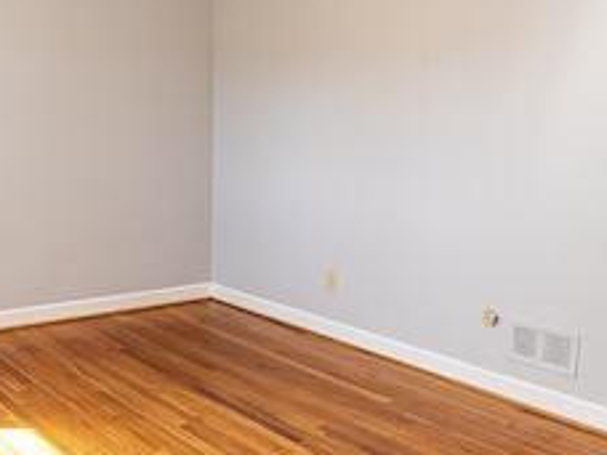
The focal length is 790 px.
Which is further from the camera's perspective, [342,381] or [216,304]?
[216,304]

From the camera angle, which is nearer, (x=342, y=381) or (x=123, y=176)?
(x=342, y=381)

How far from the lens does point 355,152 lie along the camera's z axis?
4.42 m

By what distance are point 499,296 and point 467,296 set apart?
0.18 m

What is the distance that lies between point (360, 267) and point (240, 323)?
0.99 meters

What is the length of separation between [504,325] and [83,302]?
2650mm

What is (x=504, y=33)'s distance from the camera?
363cm

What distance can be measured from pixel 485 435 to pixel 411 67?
1859 mm

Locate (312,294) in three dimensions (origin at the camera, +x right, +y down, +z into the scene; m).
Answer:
(0.05, 0.41, 4.77)

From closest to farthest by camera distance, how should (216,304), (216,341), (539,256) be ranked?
(539,256)
(216,341)
(216,304)

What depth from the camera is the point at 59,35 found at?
466cm

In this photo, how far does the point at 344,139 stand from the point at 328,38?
588mm

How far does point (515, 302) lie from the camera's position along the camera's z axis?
3.67 meters

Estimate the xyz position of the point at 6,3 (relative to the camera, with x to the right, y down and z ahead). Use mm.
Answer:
(-1684, -1257, 4420)

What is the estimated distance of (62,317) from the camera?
4854 millimetres

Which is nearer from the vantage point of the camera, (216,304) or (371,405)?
(371,405)

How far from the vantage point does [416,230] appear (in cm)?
410

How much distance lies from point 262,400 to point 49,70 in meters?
2.40

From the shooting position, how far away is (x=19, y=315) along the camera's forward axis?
4.67 metres

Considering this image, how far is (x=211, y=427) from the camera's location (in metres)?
3.28

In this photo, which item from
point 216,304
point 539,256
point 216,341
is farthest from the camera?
point 216,304

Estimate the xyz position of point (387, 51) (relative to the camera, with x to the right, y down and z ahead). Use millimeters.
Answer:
(431, -916, 4191)

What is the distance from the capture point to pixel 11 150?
4.54 meters
